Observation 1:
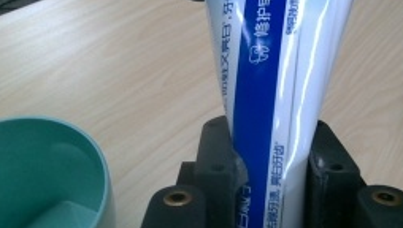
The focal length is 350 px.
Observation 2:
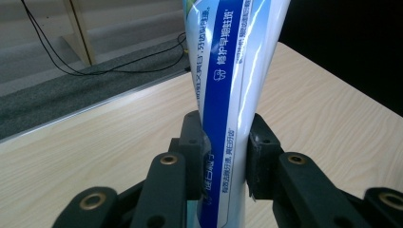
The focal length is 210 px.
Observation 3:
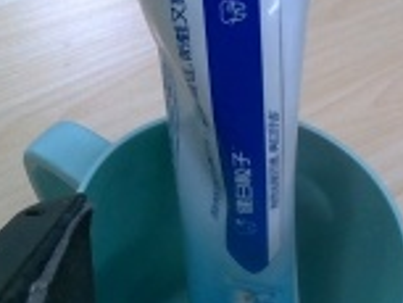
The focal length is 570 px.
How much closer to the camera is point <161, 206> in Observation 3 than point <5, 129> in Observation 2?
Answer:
86.0 centimetres
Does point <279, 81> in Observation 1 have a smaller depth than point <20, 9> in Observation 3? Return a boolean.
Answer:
True
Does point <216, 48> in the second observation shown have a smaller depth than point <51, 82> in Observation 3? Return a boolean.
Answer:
True
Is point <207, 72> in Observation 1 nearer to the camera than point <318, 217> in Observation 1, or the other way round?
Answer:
Point <318, 217> in Observation 1
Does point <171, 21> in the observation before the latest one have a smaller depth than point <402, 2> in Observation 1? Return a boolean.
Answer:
False
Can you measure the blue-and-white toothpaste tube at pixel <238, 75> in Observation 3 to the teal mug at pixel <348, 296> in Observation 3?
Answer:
About 8.7 centimetres
